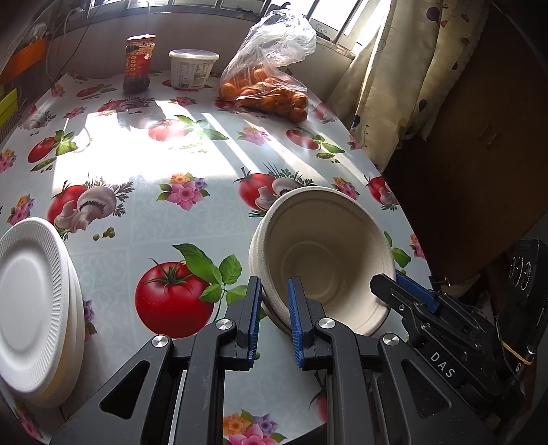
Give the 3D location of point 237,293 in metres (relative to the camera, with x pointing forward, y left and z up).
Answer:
(0.179, 0.031, -0.057)

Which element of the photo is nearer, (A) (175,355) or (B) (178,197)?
(A) (175,355)

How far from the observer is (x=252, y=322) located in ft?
0.270

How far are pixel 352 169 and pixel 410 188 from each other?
0.711 metres

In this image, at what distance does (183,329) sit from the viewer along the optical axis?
0.475ft

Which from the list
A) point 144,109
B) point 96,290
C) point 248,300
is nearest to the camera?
point 248,300

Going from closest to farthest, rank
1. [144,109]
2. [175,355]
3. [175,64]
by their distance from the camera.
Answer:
[175,355] < [144,109] < [175,64]

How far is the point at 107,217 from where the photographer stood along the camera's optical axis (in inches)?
6.59

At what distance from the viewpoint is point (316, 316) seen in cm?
8.7

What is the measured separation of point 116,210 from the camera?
0.577 ft

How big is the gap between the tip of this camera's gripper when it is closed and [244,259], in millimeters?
75

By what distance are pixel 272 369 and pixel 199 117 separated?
1.238 ft

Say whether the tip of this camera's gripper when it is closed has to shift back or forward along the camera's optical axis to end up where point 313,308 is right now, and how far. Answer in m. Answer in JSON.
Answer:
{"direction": "back", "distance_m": 0.038}

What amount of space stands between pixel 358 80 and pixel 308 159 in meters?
0.502

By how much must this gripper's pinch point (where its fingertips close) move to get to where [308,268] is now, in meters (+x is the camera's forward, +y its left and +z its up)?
(0.062, -0.033, -0.002)

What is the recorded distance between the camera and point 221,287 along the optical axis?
17.7 cm

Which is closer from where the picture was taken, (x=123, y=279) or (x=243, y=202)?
(x=123, y=279)

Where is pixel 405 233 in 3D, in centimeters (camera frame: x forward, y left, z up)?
(32.4, -23.8, -0.6)

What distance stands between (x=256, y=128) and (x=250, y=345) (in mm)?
355

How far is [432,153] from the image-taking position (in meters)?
0.722

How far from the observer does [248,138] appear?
320mm

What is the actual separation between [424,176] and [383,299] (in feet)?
3.111

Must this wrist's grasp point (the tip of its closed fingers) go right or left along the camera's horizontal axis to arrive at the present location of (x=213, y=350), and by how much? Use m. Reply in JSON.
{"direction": "left", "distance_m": 0.021}

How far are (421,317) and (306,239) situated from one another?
124 mm

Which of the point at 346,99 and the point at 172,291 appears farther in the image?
the point at 346,99

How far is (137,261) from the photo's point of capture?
16.0cm

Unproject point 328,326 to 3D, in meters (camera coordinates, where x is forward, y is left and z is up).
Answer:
(0.077, -0.023, -0.039)
